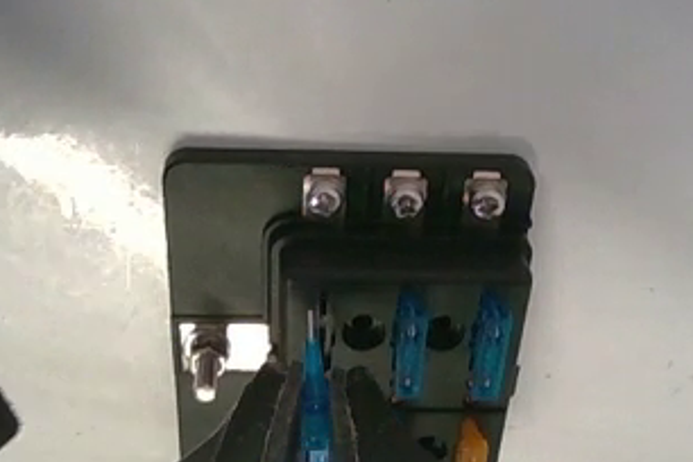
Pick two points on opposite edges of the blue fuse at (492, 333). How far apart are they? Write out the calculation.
Real size ≈ 2.0 cm
Endpoints: (483, 400), (498, 295)
Size in the image = √((498 − 483)² + (400 − 295)²) = 106 px
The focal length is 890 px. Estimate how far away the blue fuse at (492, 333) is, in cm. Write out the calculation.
Depth = focal length × real size ÷ size in the image = 890 × 2.0 ÷ 106 = 16.8 cm
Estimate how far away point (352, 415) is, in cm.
11.6
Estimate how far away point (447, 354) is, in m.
0.16
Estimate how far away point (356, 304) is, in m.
0.16
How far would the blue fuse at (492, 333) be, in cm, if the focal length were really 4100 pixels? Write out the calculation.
Depth = focal length × real size ÷ size in the image = 4100 × 2.0 ÷ 106 = 77.4 cm
